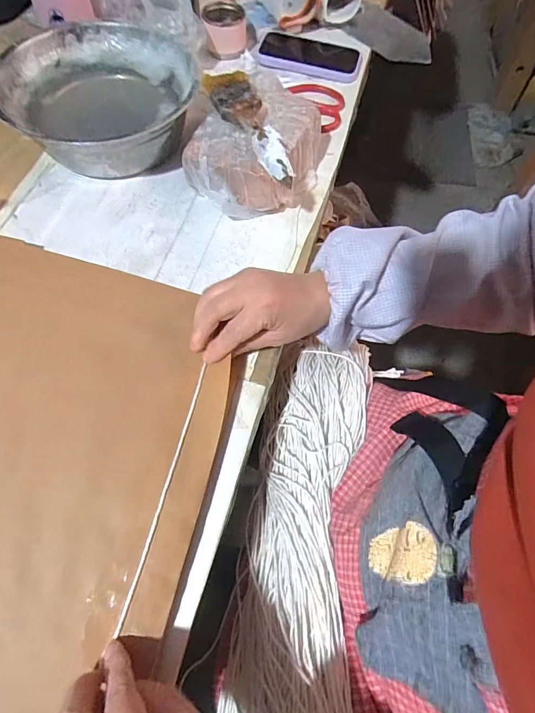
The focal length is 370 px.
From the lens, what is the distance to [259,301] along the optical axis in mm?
304

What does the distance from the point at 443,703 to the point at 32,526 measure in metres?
0.29

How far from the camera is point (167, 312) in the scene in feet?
1.19

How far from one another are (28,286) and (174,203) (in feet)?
0.65

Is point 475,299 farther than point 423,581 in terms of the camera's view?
Yes

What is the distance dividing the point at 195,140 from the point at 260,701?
549 mm

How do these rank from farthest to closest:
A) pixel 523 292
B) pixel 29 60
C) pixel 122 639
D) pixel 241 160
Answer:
pixel 29 60
pixel 241 160
pixel 523 292
pixel 122 639

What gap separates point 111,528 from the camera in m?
0.27

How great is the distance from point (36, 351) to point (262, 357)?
200 millimetres

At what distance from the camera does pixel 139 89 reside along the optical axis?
1.627 feet

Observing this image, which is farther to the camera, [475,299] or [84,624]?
[475,299]

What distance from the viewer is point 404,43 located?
628mm

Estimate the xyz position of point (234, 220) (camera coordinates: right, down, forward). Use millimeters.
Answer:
(-38, -157, 443)

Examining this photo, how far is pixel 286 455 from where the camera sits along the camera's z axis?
0.40m

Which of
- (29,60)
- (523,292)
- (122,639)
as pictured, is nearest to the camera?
(122,639)

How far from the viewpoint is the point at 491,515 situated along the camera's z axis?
0.675ft

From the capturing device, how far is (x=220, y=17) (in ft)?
1.97

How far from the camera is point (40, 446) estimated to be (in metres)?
0.29

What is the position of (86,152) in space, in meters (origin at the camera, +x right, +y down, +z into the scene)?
(-0.201, -0.224, 0.427)

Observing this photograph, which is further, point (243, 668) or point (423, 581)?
point (243, 668)

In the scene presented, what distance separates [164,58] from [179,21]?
7.6cm

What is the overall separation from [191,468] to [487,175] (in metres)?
1.79

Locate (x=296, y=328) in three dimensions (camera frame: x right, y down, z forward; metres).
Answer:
(0.025, -0.023, 0.330)
